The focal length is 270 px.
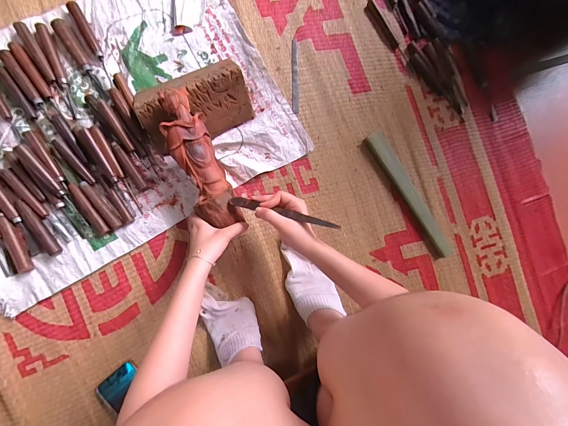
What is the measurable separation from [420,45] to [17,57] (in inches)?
32.47

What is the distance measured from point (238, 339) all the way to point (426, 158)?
0.57 meters

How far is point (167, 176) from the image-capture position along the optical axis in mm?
551

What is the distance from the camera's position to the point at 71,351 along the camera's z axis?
521 mm

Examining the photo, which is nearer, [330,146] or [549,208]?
[330,146]

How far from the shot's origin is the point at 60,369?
522 millimetres

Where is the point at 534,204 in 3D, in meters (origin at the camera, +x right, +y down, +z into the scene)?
(0.613, -0.020, 0.666)

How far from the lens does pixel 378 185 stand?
0.62m

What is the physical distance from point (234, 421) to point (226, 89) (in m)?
0.52

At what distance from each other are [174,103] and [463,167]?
25.47 inches

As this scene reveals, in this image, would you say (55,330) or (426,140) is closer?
(55,330)

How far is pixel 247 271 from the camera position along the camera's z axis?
56.6cm

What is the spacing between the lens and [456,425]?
11.1cm

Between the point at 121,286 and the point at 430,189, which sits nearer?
the point at 121,286

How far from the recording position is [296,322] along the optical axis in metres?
0.58

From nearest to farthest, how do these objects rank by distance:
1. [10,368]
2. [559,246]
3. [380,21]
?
[10,368], [380,21], [559,246]

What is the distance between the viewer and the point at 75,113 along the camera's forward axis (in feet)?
1.74

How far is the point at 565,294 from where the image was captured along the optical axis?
2.298 feet

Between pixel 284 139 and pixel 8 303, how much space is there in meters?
0.61

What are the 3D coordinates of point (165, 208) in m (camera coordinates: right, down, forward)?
(-0.241, -0.010, 0.552)

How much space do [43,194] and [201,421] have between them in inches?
22.86

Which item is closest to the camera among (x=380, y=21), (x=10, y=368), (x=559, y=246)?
(x=10, y=368)

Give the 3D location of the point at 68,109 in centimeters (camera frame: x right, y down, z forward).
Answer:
(-41.7, -20.1, 52.7)
